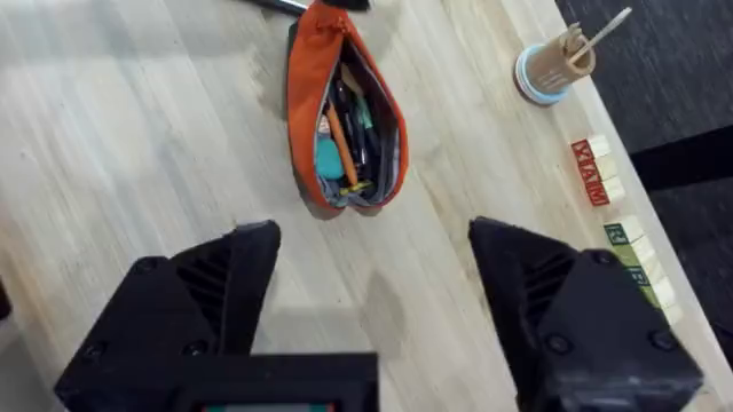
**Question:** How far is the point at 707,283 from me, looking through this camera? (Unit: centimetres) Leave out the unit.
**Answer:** 177.8

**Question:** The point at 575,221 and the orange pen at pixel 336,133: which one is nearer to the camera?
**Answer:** orange pen at pixel 336,133

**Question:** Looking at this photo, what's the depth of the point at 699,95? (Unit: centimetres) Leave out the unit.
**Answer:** 193.9

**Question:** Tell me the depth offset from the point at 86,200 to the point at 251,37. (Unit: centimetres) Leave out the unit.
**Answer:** 7.0

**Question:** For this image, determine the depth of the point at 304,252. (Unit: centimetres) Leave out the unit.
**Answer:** 44.6

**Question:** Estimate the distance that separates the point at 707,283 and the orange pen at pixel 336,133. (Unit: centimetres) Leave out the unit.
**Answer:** 203.6

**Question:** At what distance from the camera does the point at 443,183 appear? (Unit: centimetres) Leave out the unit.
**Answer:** 50.6

